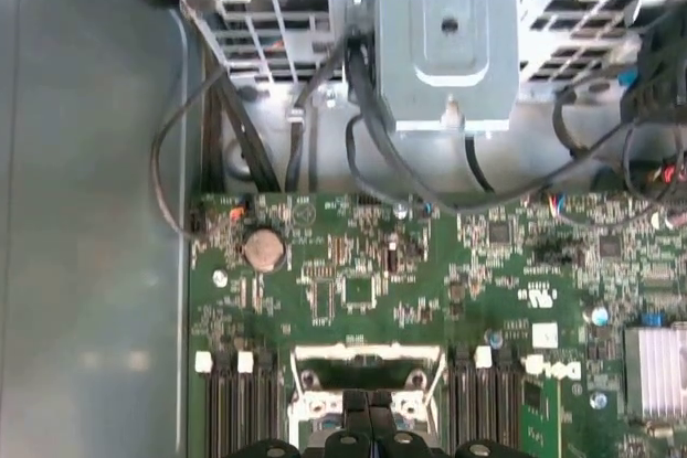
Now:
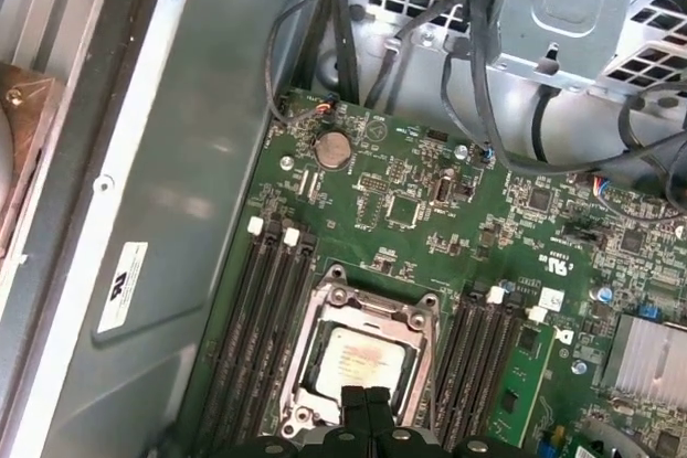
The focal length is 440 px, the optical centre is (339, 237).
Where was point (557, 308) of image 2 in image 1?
[554, 344]
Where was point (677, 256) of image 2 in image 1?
[662, 247]
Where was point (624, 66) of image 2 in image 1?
[541, 68]
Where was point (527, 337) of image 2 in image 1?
[531, 393]
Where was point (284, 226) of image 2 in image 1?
[237, 348]
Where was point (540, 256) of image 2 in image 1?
[519, 293]
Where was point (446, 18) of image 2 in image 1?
[341, 74]
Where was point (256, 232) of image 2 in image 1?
[206, 368]
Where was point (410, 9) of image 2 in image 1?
[300, 76]
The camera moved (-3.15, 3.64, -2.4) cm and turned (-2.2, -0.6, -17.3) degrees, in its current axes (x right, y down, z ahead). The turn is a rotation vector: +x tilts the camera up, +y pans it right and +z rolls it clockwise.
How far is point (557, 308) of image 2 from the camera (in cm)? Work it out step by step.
Match in image 1: (554, 344)
Lens distortion: small
Without the rotation = (554, 344) rotated by (2.2, 0.6, 17.3) degrees = (518, 386)
Disparity in y = 386 - 308 = 78 px
Pixels from centre = 386 - 237 = 149 px
Depth = (focal length * move down - pixels from centre * move ahead) / disparity = (440 * 3.64 - 149 * (-2.4)) / 78 = (1601.6 - (-357.6)) / 78 = 1959.2 / 78 = 25.1 cm
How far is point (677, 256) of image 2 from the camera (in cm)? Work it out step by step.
Match in image 1: (662, 247)
Lens distortion: small
Without the rotation = (662, 247) rotated by (2.2, 0.6, 17.3) degrees = (652, 327)
Disparity in y = 327 - 256 = 71 px
Pixels from centre = 327 - 237 = 90 px
Depth = (focal length * move down - pixels from centre * move ahead) / disparity = (440 * 3.64 - 90 * (-2.4)) / 71 = (1601.6 - (-216)) / 71 = 1817.6 / 71 = 25.6 cm
